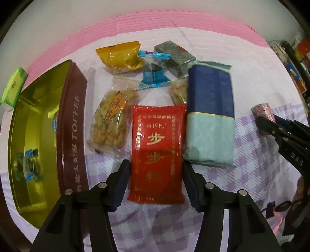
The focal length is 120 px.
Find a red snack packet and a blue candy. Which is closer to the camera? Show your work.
Red snack packet: pixel (157, 155), depth ≈ 11.4 cm
Blue candy: pixel (154, 76), depth ≈ 14.5 cm
Compare the depths: 11.4 < 14.5
Closer to the camera: red snack packet
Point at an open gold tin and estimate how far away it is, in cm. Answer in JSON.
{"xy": [72, 124], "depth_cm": 11.2}
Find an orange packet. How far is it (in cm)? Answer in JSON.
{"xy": [121, 56], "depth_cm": 12.8}
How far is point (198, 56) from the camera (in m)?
0.159
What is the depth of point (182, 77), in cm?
14.8
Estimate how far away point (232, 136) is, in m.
0.099
